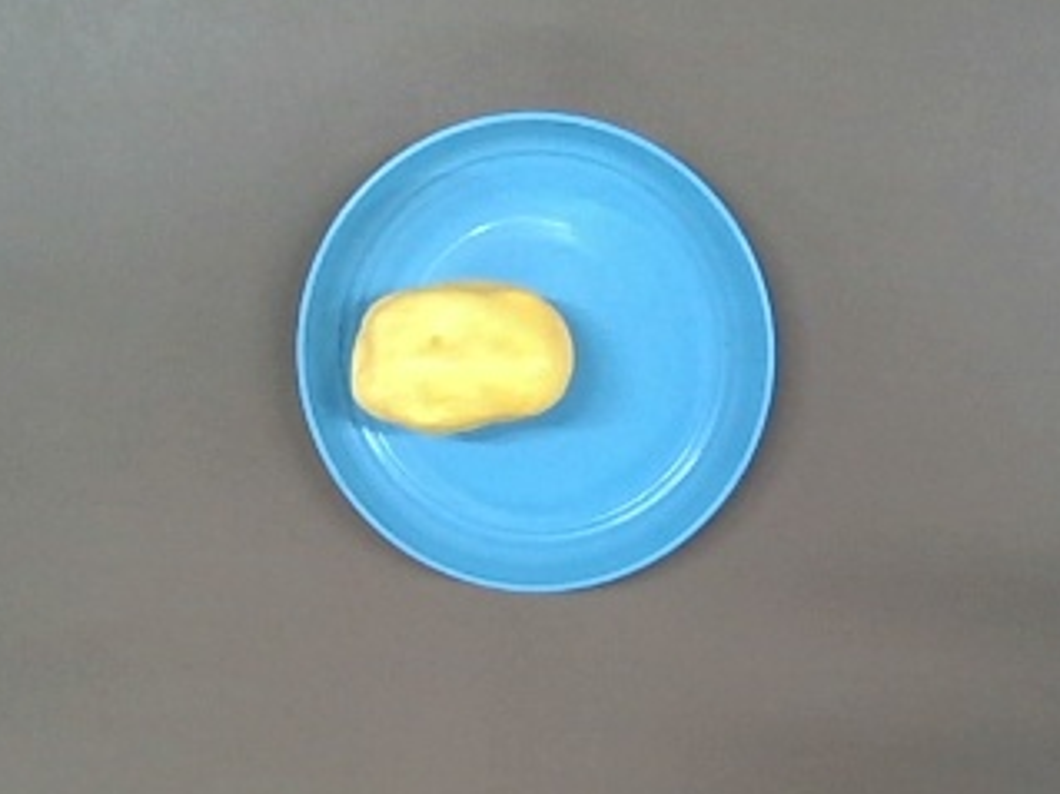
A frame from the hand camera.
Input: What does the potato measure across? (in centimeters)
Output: 5.9 centimetres.
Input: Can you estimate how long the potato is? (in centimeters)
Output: 8.9 centimetres.
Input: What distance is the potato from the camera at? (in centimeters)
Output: 50.6 centimetres.
